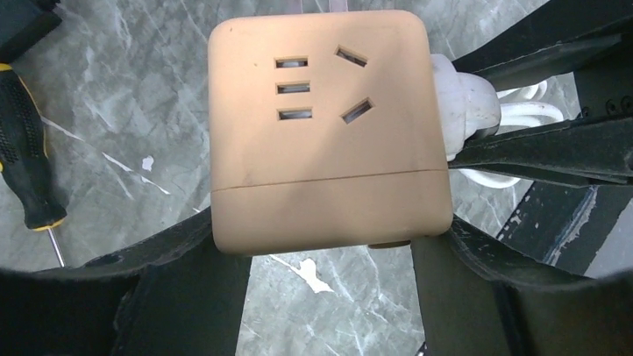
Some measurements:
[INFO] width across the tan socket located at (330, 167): 2.1 inches
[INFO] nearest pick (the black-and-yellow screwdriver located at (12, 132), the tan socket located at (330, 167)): The tan socket
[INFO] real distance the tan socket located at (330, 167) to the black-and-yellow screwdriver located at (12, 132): 7.1 inches
